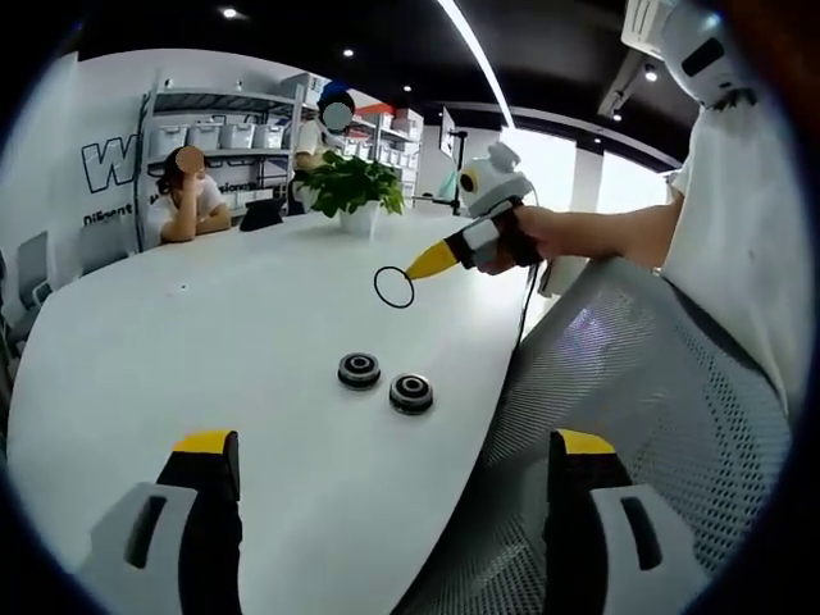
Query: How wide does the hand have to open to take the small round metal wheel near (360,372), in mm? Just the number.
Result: 43
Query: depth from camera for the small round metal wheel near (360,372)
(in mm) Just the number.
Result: 264
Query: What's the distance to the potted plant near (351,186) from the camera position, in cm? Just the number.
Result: 83.2
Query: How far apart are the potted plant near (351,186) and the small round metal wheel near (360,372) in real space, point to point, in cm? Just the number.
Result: 75.6
